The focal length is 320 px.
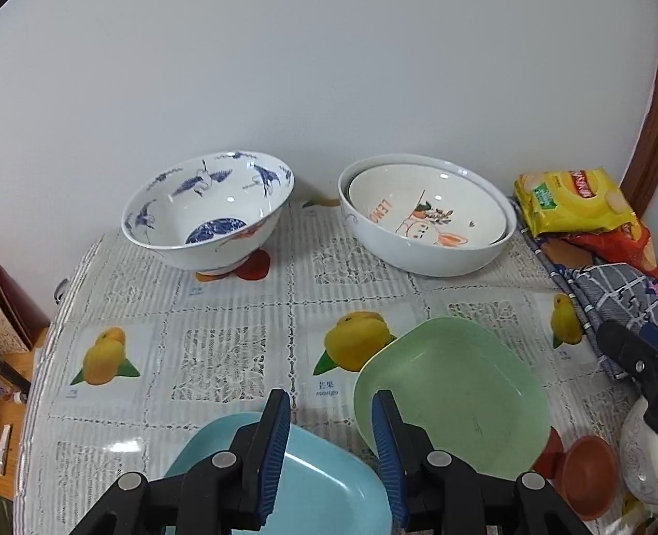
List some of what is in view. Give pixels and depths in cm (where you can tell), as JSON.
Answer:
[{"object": "big white bowl", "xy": [427, 258], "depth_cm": 27.2}, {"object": "light blue plate", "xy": [315, 518], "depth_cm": 15.5}, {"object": "green plate", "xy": [455, 398], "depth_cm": 22.6}, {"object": "small white patterned bowl", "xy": [652, 455]}, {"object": "blue-and-white bowl", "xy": [208, 212], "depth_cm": 36.7}, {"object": "lemon-print dish", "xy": [429, 212], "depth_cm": 38.8}]

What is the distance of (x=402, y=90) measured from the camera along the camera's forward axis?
13.68 inches

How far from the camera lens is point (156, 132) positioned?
334mm

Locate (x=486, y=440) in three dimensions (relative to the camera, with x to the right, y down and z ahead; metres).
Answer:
(0.123, 0.129, 0.197)

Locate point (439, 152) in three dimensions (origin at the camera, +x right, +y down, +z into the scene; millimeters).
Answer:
(150, -165, 408)

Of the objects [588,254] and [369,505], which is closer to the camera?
[369,505]

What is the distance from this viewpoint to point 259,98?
0.34 metres

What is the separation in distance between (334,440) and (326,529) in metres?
0.07

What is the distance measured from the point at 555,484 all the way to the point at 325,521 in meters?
0.18

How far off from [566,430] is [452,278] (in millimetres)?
195

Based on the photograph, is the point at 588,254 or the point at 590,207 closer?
the point at 590,207

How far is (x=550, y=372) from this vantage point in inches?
9.43

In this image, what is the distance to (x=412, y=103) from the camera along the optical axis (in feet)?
1.18

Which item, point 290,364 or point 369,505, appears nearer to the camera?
point 369,505

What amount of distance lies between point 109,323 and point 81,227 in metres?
0.23

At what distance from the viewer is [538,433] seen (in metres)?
0.18

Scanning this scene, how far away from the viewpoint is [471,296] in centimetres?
29.7

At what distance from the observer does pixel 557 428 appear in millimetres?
198
